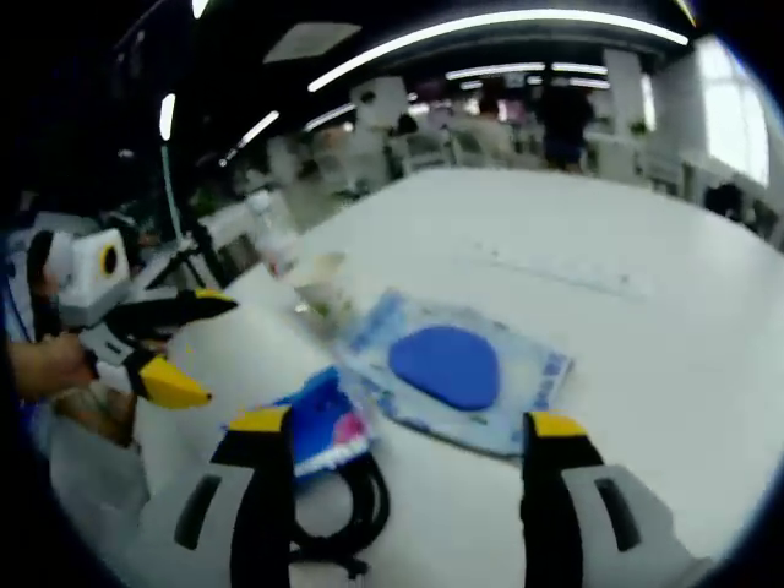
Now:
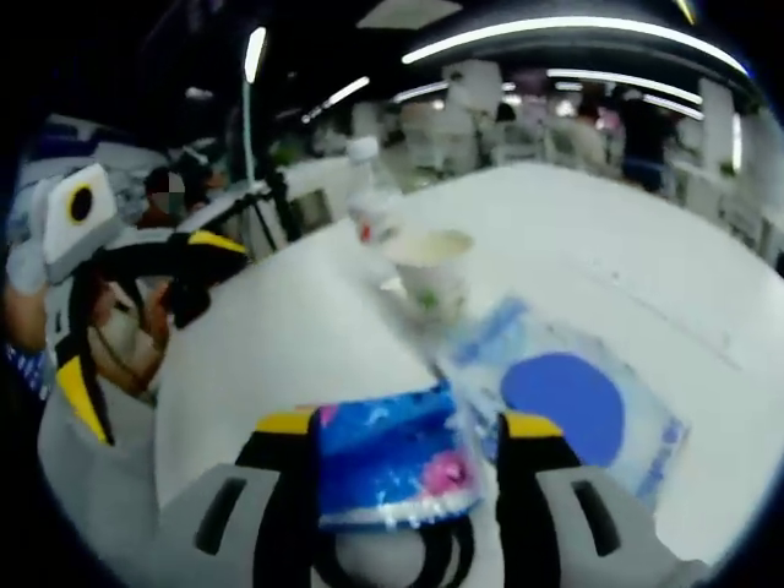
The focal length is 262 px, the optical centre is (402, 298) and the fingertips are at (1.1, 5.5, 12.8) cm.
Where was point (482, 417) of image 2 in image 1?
[376, 385]
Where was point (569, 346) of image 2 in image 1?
[442, 318]
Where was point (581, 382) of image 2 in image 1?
[455, 344]
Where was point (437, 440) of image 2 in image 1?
[341, 406]
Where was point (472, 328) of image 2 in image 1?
[360, 324]
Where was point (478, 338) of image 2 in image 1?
[365, 330]
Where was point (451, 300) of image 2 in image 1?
[340, 307]
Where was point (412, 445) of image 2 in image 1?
[322, 413]
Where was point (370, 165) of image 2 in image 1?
[267, 215]
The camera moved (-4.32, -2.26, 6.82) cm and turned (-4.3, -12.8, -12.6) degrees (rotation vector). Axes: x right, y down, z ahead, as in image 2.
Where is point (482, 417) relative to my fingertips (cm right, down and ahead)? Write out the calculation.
Match in image 1: (376, 385)
Lens distortion: too large to triangulate
Depth ≈ 16.2 cm
Right of the camera ≈ 5.5 cm
Down from the camera ≈ 8.2 cm
From the fingertips = (right, down, depth) − fingertips = (5.5, 8.2, 16.2) − (1.1, 5.5, 12.8) = (4.4, 2.7, 3.4) cm
Would closing now pinch that exact spot? no
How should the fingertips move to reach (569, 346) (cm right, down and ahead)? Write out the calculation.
Match in image 1: (442, 318)
Lens distortion: too large to triangulate
Depth ≈ 18.1 cm
Right of the camera ≈ 13.7 cm
Down from the camera ≈ 3.9 cm
From the fingertips = (right, down, depth) − fingertips = (13.7, 3.9, 18.1) − (1.1, 5.5, 12.8) = (12.6, -1.6, 5.3) cm
Would closing now pinch that exact spot? no
